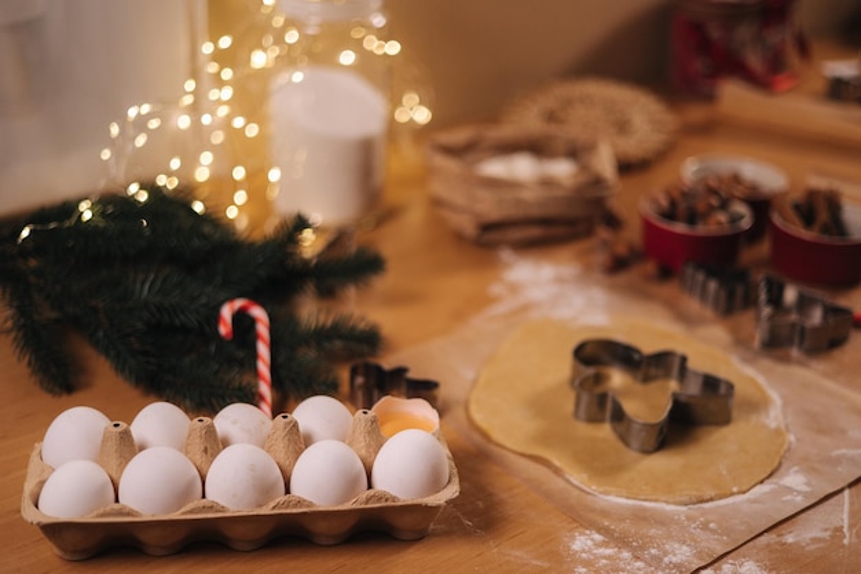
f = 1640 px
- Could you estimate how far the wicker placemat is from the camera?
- Roughly 1.539 meters.
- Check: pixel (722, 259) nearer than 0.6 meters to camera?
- No.
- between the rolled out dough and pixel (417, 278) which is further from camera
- Pixel (417, 278).
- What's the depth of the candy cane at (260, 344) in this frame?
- Roughly 1.091 meters.
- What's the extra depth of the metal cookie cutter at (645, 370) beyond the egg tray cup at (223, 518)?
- Roughly 0.199 meters.
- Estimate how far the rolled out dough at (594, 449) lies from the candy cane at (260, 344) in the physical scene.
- Roughly 0.232 meters.
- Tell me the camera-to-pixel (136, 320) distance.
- Roughly 1.126 meters.
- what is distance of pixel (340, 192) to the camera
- Roughly 1.338 meters.
